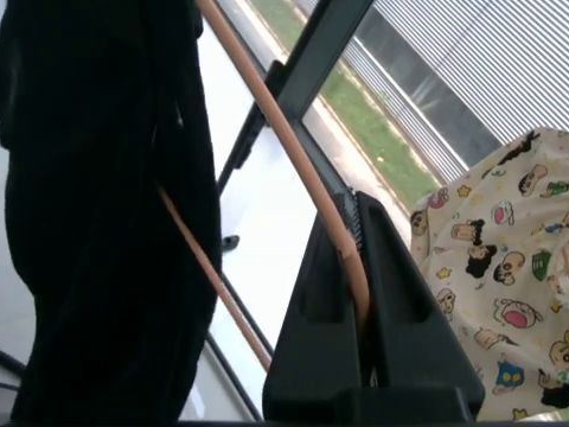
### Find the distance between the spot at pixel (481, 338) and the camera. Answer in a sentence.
I'd say 48.1 centimetres.

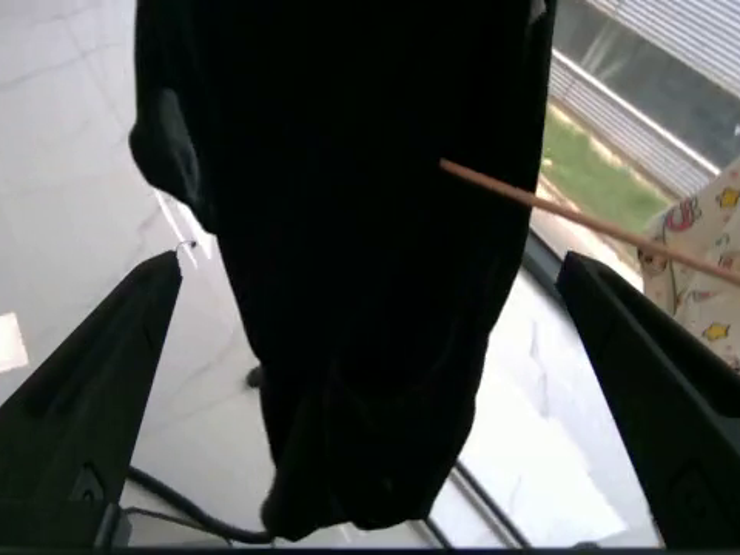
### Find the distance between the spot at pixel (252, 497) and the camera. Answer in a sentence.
I'd say 93.0 centimetres.

